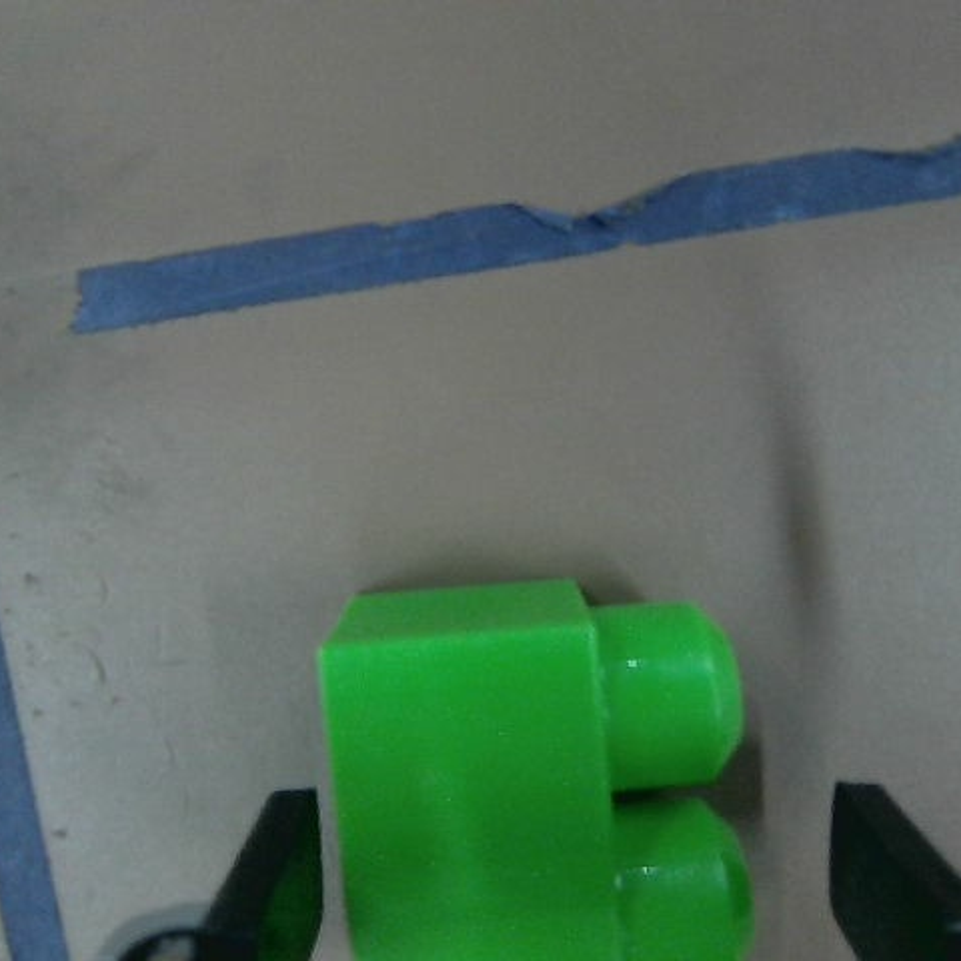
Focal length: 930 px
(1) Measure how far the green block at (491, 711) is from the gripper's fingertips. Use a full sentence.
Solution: Distance from the claw tips to the green block at (491, 711) is estimated at 4.5 cm.
